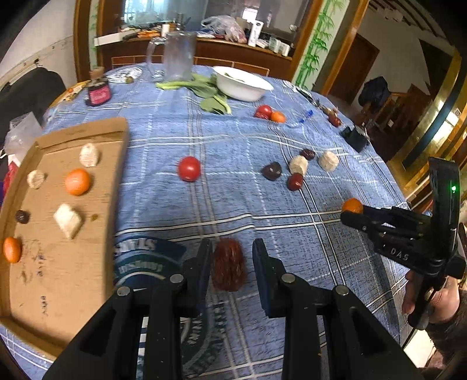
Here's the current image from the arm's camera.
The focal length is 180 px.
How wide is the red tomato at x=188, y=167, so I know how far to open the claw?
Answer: 0.027 m
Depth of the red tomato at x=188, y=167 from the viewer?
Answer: 0.204 m
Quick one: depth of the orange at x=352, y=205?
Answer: 0.189 m
